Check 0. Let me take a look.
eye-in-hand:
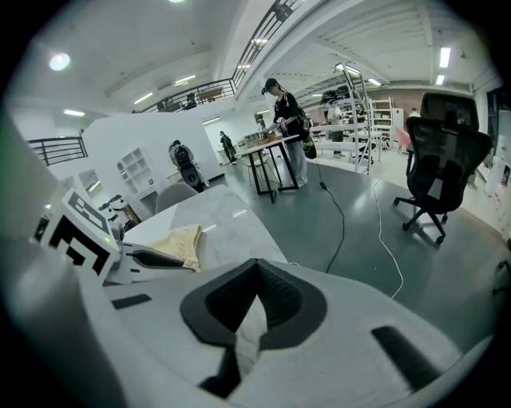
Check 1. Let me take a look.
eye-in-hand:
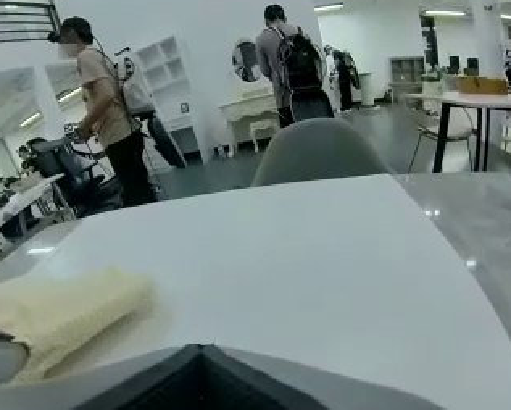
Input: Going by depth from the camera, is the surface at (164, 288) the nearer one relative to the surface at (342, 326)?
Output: No
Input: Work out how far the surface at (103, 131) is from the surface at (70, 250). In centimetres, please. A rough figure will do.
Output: Around 109 centimeters, point to point.
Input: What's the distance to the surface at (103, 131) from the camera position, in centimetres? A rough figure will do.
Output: The camera is 124 centimeters from the surface at (103, 131).
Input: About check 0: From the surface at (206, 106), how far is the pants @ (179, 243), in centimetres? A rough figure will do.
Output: ~573 centimeters
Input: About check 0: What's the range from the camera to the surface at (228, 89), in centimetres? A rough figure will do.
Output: Its depth is about 423 centimeters.
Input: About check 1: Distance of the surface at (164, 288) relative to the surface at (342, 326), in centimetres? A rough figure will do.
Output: It comes to 21 centimeters.
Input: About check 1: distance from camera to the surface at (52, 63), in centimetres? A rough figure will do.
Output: About 299 centimeters.
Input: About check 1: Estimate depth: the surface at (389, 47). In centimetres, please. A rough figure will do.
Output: The depth is 476 centimeters.
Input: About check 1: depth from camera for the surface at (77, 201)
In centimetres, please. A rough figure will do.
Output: It's about 233 centimeters away.
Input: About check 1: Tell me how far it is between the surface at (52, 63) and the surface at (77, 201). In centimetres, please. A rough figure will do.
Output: Straight line: 287 centimeters.
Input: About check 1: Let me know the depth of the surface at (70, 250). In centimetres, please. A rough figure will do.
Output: Around 42 centimeters.
